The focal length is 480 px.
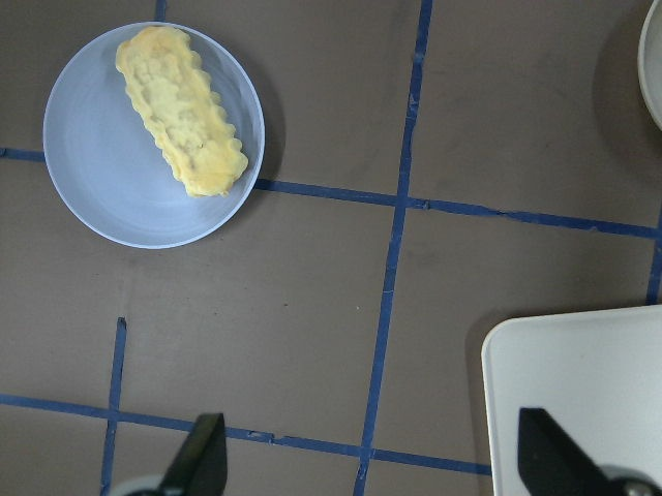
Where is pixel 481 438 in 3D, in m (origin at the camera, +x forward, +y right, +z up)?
(0.445, 0.137, -0.177)

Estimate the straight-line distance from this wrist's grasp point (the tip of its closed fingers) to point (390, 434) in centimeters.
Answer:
31.4

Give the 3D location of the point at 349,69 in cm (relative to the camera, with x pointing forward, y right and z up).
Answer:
(43.6, 1.4, 16.2)

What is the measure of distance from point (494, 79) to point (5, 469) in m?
0.597

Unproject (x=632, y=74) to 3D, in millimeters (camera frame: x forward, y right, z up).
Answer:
(424, 265, 154)

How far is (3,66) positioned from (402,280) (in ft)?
1.406

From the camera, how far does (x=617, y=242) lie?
43.1 centimetres

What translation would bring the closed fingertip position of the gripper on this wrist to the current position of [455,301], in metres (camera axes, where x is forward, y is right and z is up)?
(0.280, 0.100, 0.009)

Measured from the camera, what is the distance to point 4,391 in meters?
0.465

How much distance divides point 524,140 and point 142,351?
40.5 centimetres

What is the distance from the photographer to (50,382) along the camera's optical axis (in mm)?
462

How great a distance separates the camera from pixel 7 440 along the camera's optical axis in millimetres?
467

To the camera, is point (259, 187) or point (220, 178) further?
point (259, 187)

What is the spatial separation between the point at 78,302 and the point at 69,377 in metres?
0.074

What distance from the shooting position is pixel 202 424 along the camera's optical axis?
5.40 inches

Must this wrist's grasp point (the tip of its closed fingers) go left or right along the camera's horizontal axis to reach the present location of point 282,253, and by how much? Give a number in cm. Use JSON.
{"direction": "left", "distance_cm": 5.8}

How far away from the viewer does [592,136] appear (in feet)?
1.405

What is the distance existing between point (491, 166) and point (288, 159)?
18.5cm

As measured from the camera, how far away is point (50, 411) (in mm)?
464

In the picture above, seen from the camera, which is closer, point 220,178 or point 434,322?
point 220,178

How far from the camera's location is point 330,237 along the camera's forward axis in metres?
0.444

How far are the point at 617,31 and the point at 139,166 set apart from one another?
448 millimetres

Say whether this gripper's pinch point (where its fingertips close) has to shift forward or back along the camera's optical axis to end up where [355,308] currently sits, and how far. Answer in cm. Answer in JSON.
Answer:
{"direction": "forward", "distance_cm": 28.5}

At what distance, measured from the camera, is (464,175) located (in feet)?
1.427
